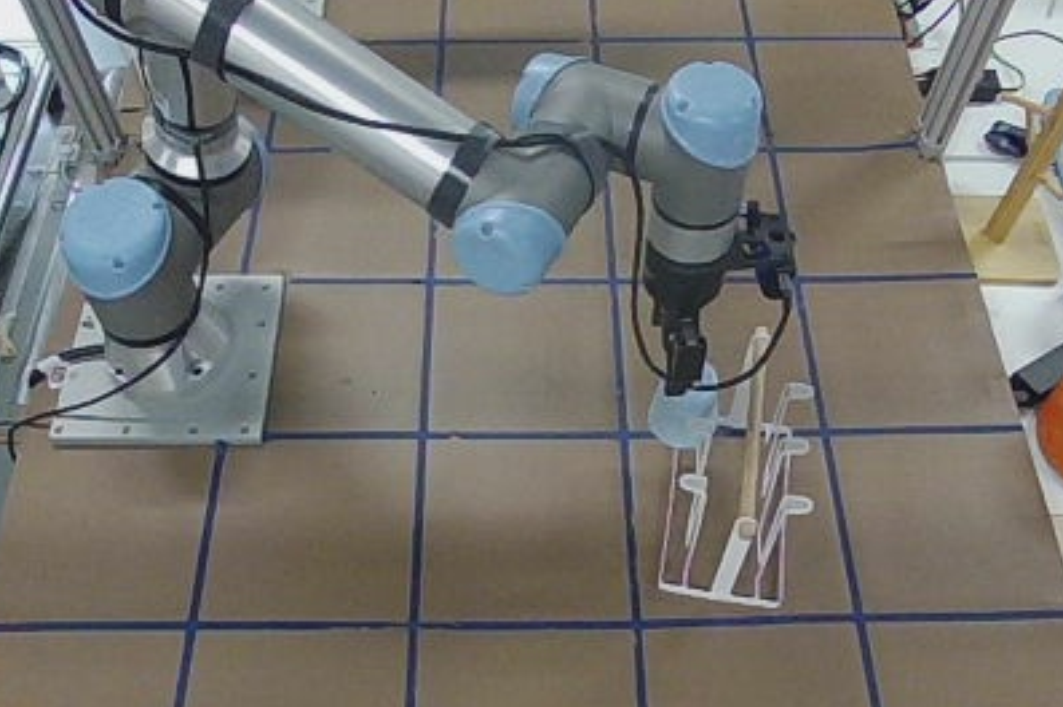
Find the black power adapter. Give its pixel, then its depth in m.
(1024, 386), 1.260 m
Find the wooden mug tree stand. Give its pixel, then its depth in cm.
(1016, 220), 142.0 cm
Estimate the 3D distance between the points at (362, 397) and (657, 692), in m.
0.499
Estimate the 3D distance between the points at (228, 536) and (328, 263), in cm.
40.8
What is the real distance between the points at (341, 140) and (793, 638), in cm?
67.7
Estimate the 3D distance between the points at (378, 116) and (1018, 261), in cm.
106.0
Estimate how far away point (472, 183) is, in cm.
71.5
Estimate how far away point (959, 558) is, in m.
1.090
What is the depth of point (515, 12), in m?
1.571
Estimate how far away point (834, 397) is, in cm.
120.1
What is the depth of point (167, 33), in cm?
70.7
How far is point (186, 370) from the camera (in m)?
1.169
